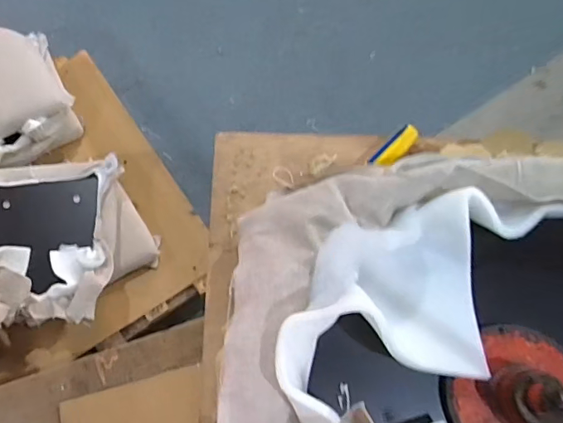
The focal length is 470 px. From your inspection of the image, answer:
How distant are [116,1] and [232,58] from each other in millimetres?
596

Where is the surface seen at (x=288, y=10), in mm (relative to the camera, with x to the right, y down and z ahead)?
(17, -857, 2012)

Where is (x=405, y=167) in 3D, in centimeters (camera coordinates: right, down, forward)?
(15.2, -5.7, 62.5)

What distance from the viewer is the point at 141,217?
1582 millimetres

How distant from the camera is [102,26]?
1985 mm

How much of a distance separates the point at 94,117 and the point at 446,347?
1.520m

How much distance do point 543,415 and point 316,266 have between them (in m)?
0.241

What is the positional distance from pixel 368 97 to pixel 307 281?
151.3cm

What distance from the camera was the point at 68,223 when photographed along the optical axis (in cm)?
143.4

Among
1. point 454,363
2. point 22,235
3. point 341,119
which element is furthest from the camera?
point 341,119

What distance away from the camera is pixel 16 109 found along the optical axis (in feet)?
4.744

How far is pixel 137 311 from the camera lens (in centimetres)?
149.1

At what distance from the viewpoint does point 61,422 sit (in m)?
1.190

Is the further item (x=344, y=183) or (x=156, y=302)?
(x=156, y=302)

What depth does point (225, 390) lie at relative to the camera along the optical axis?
0.487m

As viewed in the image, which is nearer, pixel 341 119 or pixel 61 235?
pixel 61 235

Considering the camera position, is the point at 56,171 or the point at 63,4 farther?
the point at 63,4

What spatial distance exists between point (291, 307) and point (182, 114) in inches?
60.49

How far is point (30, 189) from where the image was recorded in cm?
141.2

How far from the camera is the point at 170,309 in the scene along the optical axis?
4.929 feet

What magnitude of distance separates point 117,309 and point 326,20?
4.778ft

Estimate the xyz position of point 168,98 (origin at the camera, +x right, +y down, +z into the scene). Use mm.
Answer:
(-481, -478, 1933)

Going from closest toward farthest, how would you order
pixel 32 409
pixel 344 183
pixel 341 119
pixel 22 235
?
pixel 344 183 < pixel 32 409 < pixel 22 235 < pixel 341 119
